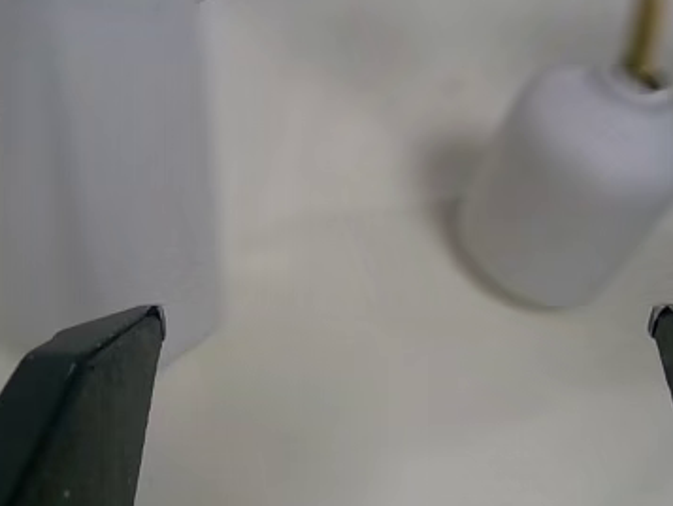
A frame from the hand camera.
> Quick one: the spot at pixel 594,106 nearer the lens than the spot at pixel 398,108?
yes
> Quick one: the spot at pixel 649,97 nearer the lens than the spot at pixel 80,29?
no
> Quick one: the spot at pixel 193,50 nearer the lens than the spot at pixel 368,269?
yes
> From the spot at pixel 398,108, how far is the spot at pixel 594,106?
5.4 inches
